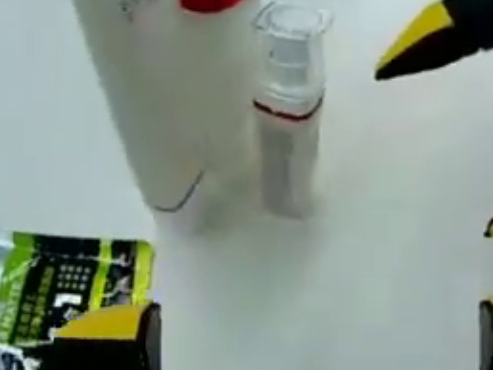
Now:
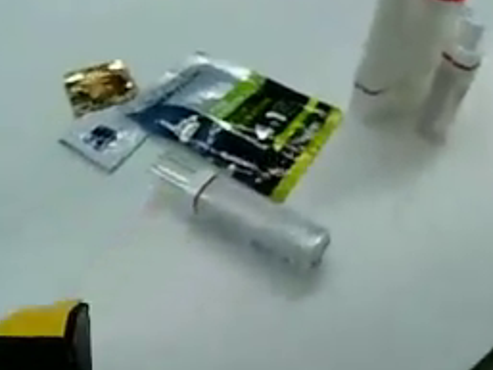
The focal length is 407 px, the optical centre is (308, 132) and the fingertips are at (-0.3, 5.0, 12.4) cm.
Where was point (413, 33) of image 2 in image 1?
[186, 86]
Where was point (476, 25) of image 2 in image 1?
[293, 38]
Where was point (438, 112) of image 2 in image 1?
[287, 182]
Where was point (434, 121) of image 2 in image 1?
[288, 195]
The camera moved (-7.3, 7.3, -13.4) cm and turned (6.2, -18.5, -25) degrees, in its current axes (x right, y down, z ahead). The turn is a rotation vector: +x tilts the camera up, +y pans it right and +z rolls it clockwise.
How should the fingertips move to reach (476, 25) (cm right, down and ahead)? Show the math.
Match in image 1: (293, 38)
Lens distortion: too large to triangulate
Estimated depth ≈ 28.6 cm
Right of the camera ≈ 12.9 cm
Down from the camera ≈ -8.2 cm
Offset = (right, down, depth) - fingertips = (12.9, -8.2, 28.6) - (-0.3, 5.0, 12.4) = (13.2, -13.2, 16.2) cm
Would closing now pinch that exact spot? no
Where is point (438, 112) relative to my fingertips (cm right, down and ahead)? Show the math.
Match in image 1: (287, 182)
Lens distortion: small
With the camera's turn undone = (287, 182) rotated by (-6.2, 18.5, 25) degrees = (387, 243)
Parallax in y = 243 - 112 = 131 px
Pixels from centre = 243 - 132 = 111 px
Depth = (focal length · move down - pixels from centre · move ahead) / parallax = (407 · 7.3 - 111 · (-13.4)) / 131 = (2971.1 - (-1487.4)) / 131 = 4458.5 / 131 = 34.0 cm
Right of the camera ≈ 11.3 cm
Down from the camera ≈ -1.8 cm
Offset = (right, down, depth) - fingertips = (11.3, -1.8, 34.0) - (-0.3, 5.0, 12.4) = (11.6, -6.8, 21.6) cm
Would closing now pinch that exact spot? no
